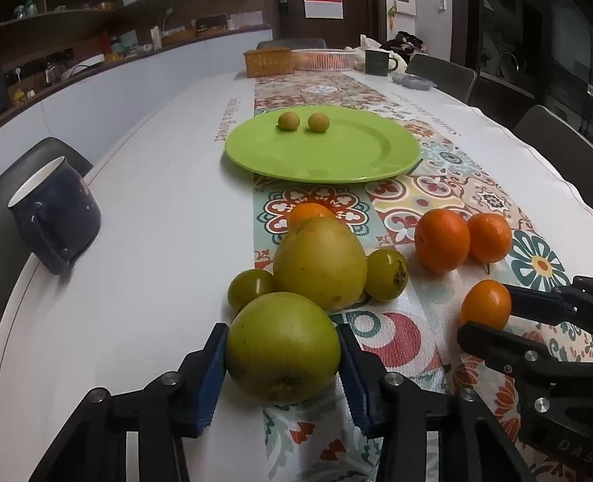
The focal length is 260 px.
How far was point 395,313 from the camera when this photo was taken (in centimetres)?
14.1

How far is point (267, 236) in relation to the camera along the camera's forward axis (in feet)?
0.63

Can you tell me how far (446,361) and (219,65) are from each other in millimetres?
2030

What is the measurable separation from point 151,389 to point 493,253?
20.4cm

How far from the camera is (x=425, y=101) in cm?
50.7

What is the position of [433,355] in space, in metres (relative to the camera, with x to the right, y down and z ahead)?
(0.078, 0.062, 0.120)

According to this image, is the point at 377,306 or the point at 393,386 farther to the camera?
the point at 377,306

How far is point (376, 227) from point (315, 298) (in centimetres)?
10.1

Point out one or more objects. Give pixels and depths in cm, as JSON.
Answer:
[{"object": "bench", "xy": [149, 229], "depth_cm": 20.8}, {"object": "green plate", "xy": [369, 161], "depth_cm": 25.7}, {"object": "green apple", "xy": [283, 346], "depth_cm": 8.5}, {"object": "yellow pear", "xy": [321, 264], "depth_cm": 11.5}]

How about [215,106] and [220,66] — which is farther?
[220,66]

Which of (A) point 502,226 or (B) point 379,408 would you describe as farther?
(A) point 502,226

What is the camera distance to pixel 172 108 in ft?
1.83

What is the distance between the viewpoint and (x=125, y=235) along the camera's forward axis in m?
0.20

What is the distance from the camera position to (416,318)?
0.14 metres

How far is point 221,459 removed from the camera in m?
0.09

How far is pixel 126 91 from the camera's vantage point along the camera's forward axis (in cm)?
109.6

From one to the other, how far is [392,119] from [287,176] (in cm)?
27.9

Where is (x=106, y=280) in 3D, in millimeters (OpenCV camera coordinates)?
(-153, 29, 167)
